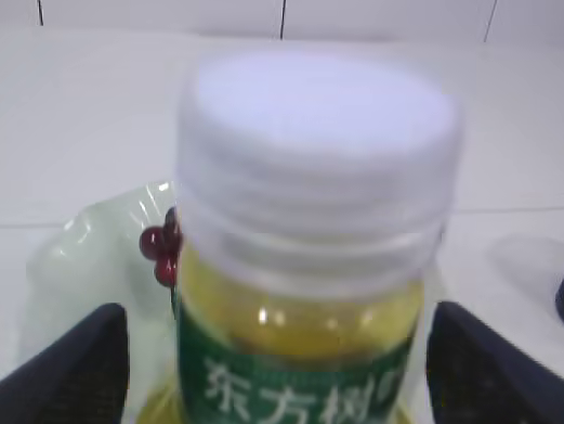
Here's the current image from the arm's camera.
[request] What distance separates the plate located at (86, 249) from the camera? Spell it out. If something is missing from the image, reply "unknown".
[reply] three hundred millimetres
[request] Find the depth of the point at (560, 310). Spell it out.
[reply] three hundred sixty-three millimetres
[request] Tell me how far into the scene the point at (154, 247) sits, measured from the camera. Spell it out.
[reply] two hundred eighty-six millimetres
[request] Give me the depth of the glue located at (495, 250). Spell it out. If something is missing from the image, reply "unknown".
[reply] unknown
